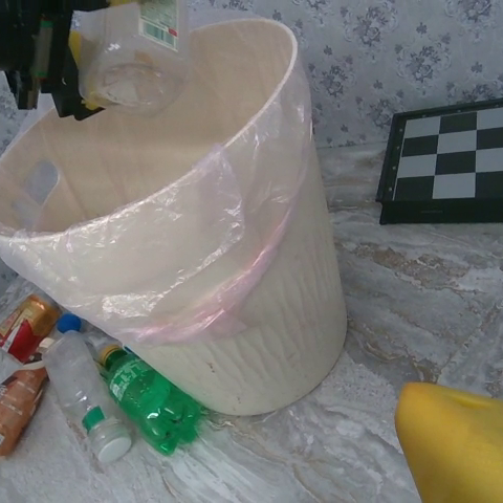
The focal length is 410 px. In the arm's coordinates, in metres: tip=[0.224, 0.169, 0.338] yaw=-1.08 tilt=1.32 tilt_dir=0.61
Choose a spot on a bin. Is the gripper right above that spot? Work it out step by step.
Bin: at (275, 272)
Where the gripper would land: below the image
Gap right in the image: about 0.006 m
Gap up in the image: about 0.154 m
Image right, in the arm's axes = (cos(yaw), sin(yaw)) = (cos(-1.08), sin(-1.08)) = (0.471, -0.882)
Image up, in the arm's axes = (-sin(yaw), cos(yaw)) = (0.882, 0.471)
Move = gap right * image right + gap up * image up = 0.006 * (0.471, -0.882) + 0.154 * (0.882, 0.471) = (0.139, 0.067) m
Goal = tip + move = (0.224, 0.169) + (0.139, 0.067) = (0.363, 0.236) m
Length of the move = sqrt(0.139^2 + 0.067^2) = 0.154 m
Lined up (within 0.02 m)? 0.154 >= 0.02, so no
